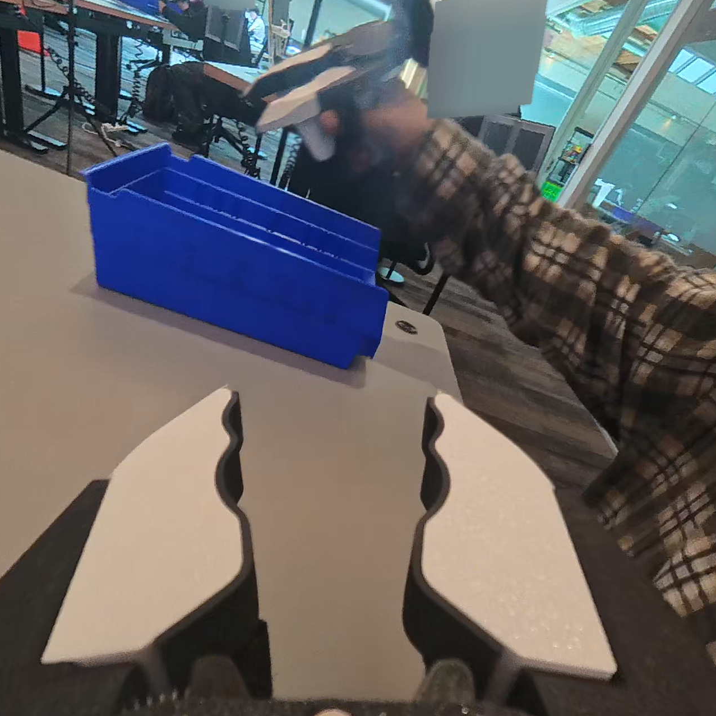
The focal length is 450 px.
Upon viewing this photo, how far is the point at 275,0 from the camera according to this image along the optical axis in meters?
1.896

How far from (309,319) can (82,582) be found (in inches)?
15.84

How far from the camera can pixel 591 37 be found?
16.941ft

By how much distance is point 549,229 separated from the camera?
523 mm

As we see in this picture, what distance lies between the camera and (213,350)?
43.1 centimetres

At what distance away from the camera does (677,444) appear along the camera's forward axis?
0.417m

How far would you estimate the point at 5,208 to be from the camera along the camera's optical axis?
51.2 cm

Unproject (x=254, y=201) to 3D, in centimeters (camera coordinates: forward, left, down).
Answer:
(60.1, 13.3, -18.7)

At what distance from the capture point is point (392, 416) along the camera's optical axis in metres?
0.454

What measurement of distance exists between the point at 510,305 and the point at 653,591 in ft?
1.699

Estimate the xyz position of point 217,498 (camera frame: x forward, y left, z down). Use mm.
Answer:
(81, 27, 27)

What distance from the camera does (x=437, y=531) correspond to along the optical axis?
0.077 metres

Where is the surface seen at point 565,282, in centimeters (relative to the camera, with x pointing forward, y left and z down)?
(52.1, -22.2, -7.4)

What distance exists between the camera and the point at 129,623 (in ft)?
0.188

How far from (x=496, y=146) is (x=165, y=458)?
183.5cm
